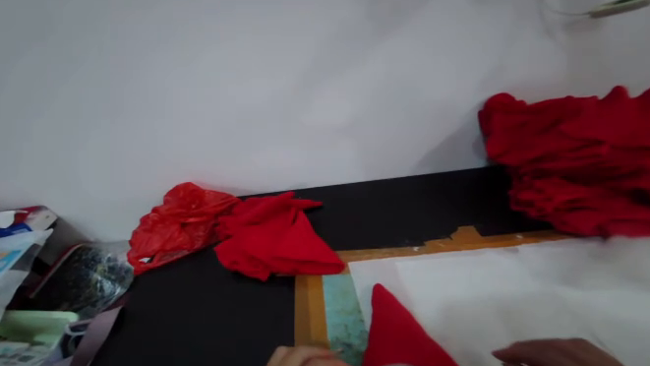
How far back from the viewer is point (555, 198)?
471 mm

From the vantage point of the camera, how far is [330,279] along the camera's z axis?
0.468 m

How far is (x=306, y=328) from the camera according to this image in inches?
15.71

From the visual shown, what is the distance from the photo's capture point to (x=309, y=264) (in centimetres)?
45.3

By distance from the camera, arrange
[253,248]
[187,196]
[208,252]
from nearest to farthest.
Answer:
[253,248] < [208,252] < [187,196]

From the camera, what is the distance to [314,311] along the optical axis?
1.382 feet

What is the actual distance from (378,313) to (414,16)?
54.4 cm

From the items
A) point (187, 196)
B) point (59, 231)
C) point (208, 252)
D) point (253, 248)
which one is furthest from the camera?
point (59, 231)

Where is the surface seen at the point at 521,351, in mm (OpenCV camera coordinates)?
(162, 189, 284)

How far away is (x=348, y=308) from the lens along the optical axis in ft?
1.379

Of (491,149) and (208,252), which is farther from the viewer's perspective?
(491,149)

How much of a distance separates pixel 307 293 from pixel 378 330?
0.126 meters

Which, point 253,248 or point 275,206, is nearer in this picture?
point 253,248

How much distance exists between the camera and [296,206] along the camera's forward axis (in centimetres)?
58.5

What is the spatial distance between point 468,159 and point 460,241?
0.274m

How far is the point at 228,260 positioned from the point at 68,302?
0.591m

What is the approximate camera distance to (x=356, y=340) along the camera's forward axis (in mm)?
382

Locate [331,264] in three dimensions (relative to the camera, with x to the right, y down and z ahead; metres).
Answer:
(0.008, 0.165, 0.469)

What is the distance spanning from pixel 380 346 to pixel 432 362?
0.051 meters

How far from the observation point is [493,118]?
59.5 cm

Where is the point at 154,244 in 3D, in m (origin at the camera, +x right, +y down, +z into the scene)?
(-0.332, 0.159, 0.553)

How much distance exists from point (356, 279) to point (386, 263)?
0.191 ft
